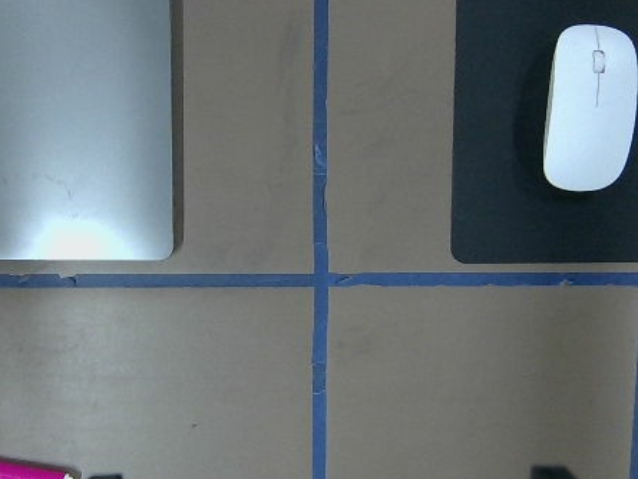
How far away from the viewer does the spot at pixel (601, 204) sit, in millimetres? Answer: 484 millimetres
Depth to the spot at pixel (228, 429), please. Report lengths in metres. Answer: 0.488 metres
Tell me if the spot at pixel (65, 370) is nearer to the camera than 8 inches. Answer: No
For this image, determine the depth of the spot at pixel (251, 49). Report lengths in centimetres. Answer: 46.0 centimetres
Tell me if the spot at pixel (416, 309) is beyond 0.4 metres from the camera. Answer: Yes
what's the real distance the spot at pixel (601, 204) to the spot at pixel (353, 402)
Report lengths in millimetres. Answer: 225 millimetres
